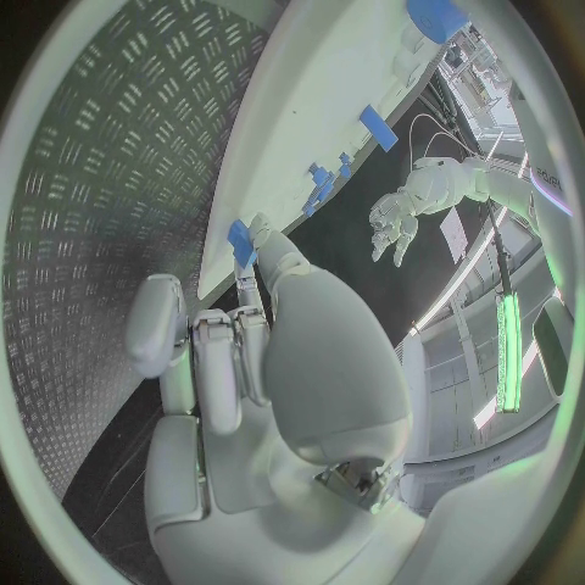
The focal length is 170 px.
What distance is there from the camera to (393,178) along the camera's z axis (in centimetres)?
65.3

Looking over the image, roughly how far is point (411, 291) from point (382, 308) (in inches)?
9.96

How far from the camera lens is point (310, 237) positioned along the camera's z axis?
3.405ft

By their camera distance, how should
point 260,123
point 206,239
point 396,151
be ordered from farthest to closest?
point 396,151 → point 206,239 → point 260,123

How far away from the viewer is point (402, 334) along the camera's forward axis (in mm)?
1119

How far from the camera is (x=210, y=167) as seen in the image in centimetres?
6.8

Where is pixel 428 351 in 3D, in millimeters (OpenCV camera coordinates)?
(2597, 877, 2289)

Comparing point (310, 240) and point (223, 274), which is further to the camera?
point (310, 240)

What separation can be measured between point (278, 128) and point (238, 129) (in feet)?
0.060

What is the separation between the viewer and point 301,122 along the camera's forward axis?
2.67 inches

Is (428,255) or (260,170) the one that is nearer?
(260,170)

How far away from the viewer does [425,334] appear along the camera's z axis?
7.471 feet

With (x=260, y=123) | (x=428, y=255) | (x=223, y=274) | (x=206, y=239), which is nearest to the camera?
(x=260, y=123)

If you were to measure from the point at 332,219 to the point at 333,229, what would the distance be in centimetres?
5.1

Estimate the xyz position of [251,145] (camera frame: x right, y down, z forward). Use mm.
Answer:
(-17, -55, 65)

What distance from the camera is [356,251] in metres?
1.013

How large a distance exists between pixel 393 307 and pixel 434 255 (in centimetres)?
45.4

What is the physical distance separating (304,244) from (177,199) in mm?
1028

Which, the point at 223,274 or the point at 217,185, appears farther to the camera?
the point at 223,274

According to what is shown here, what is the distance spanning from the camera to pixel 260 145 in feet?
0.215

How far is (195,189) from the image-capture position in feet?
0.230

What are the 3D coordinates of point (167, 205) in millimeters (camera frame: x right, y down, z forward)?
(-55, -32, 60)
